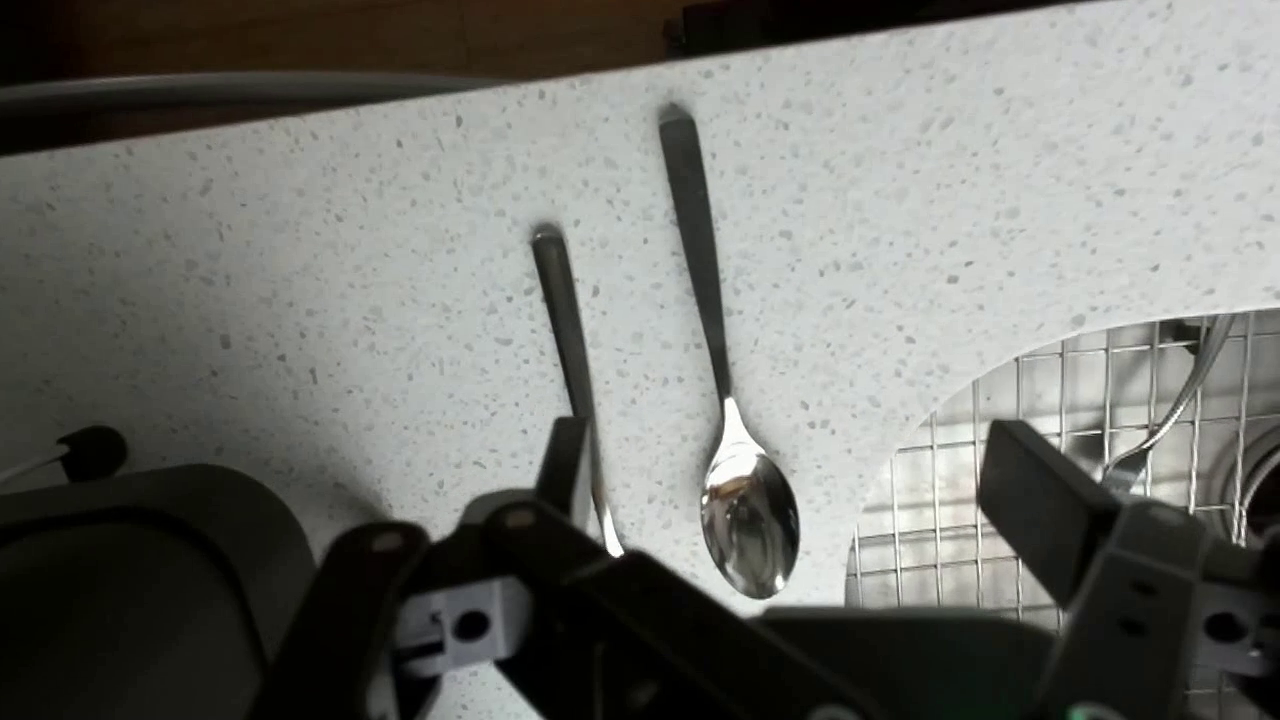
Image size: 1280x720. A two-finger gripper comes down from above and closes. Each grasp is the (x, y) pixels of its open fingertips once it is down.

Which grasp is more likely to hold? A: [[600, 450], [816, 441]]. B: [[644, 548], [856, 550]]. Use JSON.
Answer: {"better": "B", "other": "slips"}

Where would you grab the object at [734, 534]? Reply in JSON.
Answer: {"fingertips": [[685, 405], [774, 399]]}

